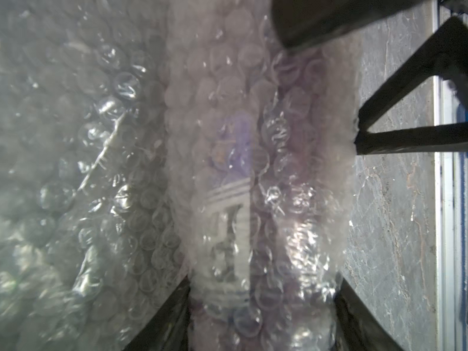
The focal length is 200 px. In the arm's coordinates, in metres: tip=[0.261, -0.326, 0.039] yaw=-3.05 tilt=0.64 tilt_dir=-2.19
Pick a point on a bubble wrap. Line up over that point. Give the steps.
Bubble wrap: at (71, 154)
Spot straight below the gripper: (244, 261)
Error right in the picture ≈ -0.077 m
Error up in the picture ≈ 0.056 m
Picture right, in the arm's axes = (cos(yaw), sin(yaw)) = (cos(-3.05), sin(-3.05)) = (-0.996, -0.091)
Picture up, in the arm's axes = (-sin(yaw), cos(yaw)) = (0.091, -0.996)
Move = error right × picture right + error up × picture up = -0.077 × (-0.996, -0.091) + 0.056 × (0.091, -0.996) = (0.082, -0.049) m
New position = tip + move = (0.261, -0.326) + (0.082, -0.049) = (0.343, -0.375) m
Length of the move = √(0.082² + (-0.049)²) = 0.096 m
Lined up before the move (within 0.02 m)? 0.096 ≥ 0.02, so no
